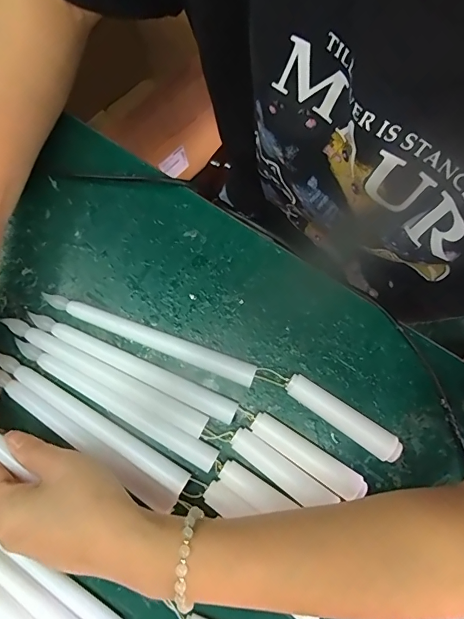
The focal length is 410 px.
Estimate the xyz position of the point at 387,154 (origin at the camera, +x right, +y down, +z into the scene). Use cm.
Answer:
(8.9, -8.9, 23.5)

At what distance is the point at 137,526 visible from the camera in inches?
8.63

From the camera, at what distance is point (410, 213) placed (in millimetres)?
251

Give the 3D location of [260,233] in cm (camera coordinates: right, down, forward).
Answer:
(2.3, -6.1, 33.2)

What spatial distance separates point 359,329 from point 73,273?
0.756 ft

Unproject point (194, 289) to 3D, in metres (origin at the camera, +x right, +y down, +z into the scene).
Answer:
(-0.030, -0.016, 0.325)

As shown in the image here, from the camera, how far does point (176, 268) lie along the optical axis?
0.327 metres

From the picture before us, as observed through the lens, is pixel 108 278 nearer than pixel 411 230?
No

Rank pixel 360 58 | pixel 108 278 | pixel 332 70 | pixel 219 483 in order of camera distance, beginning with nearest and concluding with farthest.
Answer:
1. pixel 360 58
2. pixel 332 70
3. pixel 219 483
4. pixel 108 278

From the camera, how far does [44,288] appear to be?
32.6cm

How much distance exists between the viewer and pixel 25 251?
0.330 metres

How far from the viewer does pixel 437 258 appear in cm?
25.6

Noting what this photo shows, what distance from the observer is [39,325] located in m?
0.313

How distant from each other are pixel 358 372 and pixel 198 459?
136 millimetres

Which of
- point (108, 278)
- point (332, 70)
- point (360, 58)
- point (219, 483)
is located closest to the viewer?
point (360, 58)

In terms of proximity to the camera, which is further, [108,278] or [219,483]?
[108,278]

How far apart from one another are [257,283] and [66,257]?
154 mm

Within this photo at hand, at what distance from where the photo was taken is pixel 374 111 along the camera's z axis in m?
0.221

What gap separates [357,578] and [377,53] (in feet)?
0.858

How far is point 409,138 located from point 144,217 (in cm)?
20.1

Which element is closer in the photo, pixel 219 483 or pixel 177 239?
pixel 219 483

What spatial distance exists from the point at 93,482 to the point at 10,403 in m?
0.117

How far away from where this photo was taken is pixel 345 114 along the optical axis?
0.259 meters
